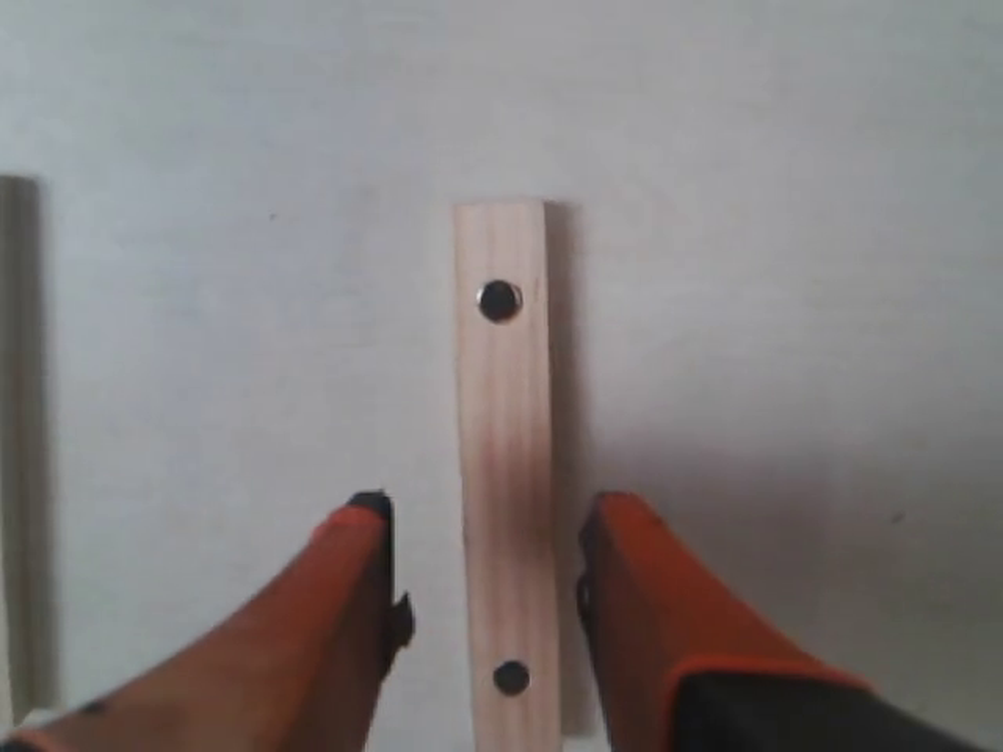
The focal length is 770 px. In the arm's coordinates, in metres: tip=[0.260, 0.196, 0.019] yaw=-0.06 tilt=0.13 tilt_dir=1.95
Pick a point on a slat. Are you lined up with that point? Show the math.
Slat: pixel (503, 359)
Where the gripper would land: (501, 487)
Error right in the image: about 0.000 m
Error up in the image: about 0.024 m
Image right, in the arm's axes = (cos(yaw), sin(yaw)) = (cos(-0.06), sin(-0.06)) = (0.998, -0.060)
Image up, in the arm's axes = (-sin(yaw), cos(yaw)) = (0.060, 0.998)
Move = error right * image right + error up * image up = 0.000 * (0.998, -0.060) + 0.024 * (0.060, 0.998) = (0.001, 0.024) m
Goal = tip + move = (0.260, 0.196) + (0.001, 0.024) = (0.261, 0.220) m
Length of the move = sqrt(0.001^2 + 0.024^2) = 0.024 m
Lined up (within 0.02 m)? 0.024 >= 0.02, so no
